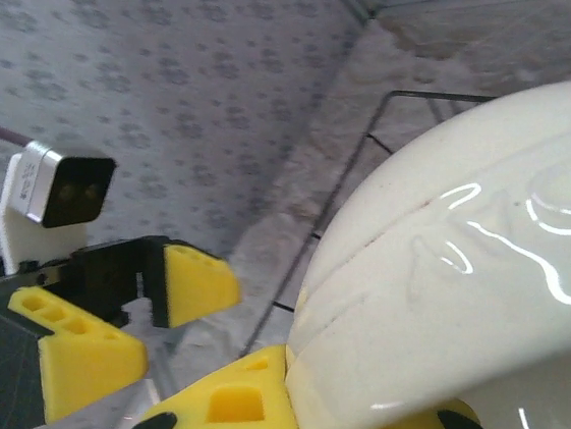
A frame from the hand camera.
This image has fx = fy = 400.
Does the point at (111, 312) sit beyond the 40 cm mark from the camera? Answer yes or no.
No.

